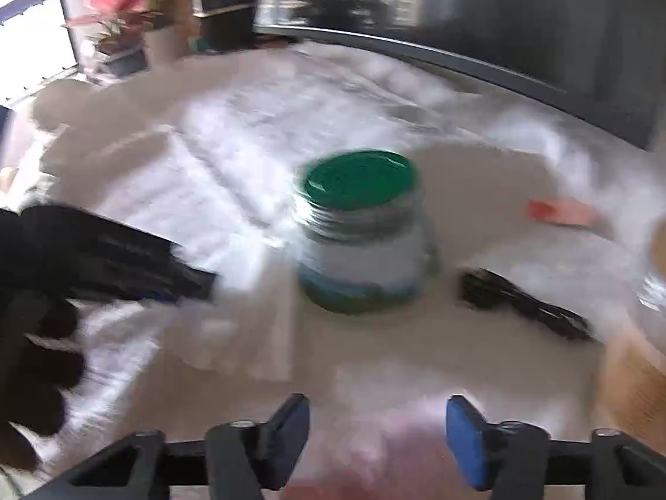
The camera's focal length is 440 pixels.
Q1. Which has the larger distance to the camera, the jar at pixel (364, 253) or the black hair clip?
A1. the black hair clip

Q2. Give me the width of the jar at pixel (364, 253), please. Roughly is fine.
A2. about 7 cm

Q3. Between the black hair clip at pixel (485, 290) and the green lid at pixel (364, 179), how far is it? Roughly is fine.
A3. about 10 cm

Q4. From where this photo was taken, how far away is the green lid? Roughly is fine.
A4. about 23 cm

